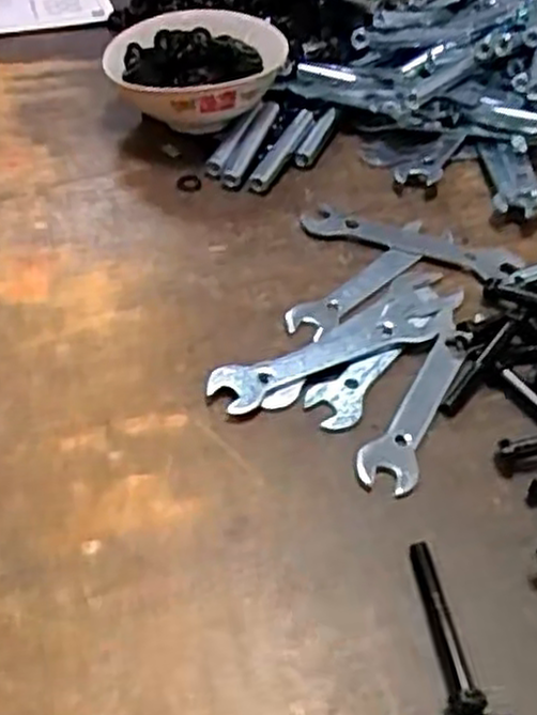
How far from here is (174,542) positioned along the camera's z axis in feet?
1.384

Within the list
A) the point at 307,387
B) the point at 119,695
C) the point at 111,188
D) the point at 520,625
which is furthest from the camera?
the point at 111,188

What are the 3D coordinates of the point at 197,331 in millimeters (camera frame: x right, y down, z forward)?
(-45, -16, 516)

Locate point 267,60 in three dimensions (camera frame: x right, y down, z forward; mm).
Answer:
(0, -253, 692)

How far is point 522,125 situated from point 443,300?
210 millimetres

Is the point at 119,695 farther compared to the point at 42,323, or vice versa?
the point at 42,323

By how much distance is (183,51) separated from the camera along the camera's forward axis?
69.7cm

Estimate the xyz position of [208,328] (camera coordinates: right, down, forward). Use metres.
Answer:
(-0.038, -0.018, 0.518)

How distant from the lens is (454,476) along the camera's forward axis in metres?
0.467

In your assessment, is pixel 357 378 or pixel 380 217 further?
pixel 380 217

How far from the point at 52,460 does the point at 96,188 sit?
23.7cm

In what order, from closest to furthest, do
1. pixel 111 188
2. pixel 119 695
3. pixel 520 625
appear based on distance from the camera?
pixel 119 695 → pixel 520 625 → pixel 111 188

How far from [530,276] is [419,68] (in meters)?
0.242

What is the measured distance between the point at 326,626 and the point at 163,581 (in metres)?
0.081

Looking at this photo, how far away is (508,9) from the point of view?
0.748m

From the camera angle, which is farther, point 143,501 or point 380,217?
point 380,217

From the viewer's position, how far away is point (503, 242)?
613 mm

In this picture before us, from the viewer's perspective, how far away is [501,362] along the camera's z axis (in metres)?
0.517

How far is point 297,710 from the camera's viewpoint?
37.6 cm

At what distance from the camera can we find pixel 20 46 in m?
0.762

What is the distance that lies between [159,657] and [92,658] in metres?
0.031

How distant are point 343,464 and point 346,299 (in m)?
0.130

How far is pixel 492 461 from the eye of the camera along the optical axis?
476 mm
